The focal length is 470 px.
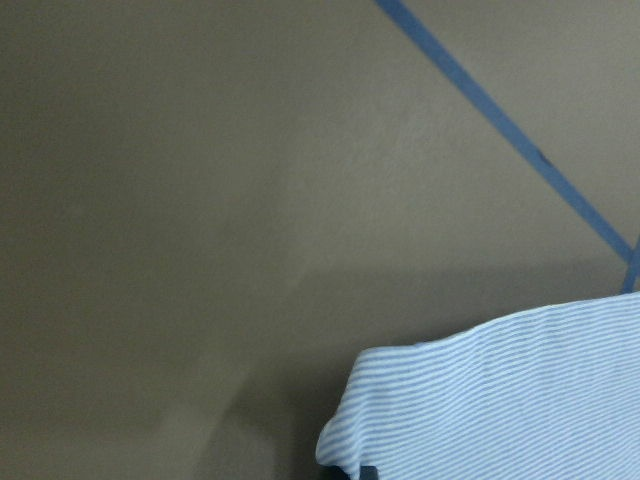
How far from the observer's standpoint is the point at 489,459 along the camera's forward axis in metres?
0.202

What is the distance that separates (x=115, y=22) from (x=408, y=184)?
0.409ft

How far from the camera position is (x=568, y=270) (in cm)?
24.6

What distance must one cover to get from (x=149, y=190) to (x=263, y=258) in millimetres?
46

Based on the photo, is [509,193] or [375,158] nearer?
[375,158]

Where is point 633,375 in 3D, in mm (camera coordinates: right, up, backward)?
(165, -70, -244)

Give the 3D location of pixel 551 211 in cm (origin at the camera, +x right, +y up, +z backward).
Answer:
(11.9, 1.6, -23.9)

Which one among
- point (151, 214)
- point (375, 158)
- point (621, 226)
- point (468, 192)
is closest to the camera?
point (151, 214)

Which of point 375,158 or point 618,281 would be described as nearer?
point 375,158

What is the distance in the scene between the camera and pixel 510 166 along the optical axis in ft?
0.741

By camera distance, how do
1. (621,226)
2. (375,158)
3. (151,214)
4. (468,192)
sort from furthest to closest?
(621,226)
(468,192)
(375,158)
(151,214)

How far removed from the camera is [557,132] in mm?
240

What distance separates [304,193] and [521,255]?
120mm

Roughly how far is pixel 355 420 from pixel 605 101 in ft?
0.731

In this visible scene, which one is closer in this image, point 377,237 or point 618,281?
point 377,237

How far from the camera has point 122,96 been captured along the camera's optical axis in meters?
0.153

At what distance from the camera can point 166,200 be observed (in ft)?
0.517

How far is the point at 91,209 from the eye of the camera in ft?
0.487

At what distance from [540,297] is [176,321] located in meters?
0.178

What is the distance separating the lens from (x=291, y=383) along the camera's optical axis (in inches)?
6.97

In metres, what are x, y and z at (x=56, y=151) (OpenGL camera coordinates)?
(-0.082, 0.028, -0.145)

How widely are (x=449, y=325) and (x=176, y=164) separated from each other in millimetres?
135

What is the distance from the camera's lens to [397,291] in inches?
7.78
